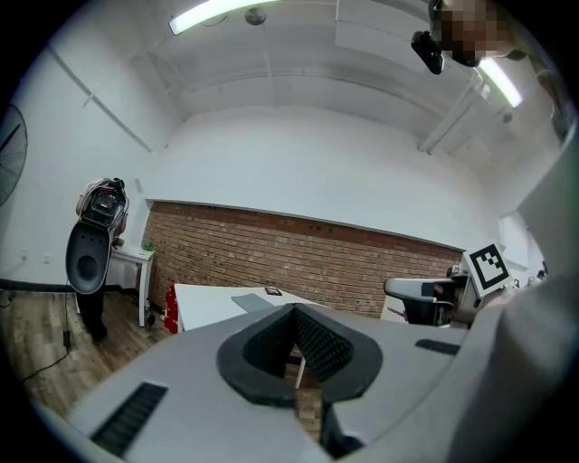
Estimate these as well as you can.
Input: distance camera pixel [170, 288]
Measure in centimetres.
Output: roughly 105.5 cm
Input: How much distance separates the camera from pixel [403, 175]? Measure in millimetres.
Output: roughly 1232 mm
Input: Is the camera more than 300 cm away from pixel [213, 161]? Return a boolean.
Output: false
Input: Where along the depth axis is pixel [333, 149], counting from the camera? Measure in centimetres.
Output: roughly 132.7 cm
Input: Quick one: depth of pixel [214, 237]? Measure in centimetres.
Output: roughly 133.5 cm
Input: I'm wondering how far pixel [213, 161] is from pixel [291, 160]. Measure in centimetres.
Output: roughly 94.2 cm
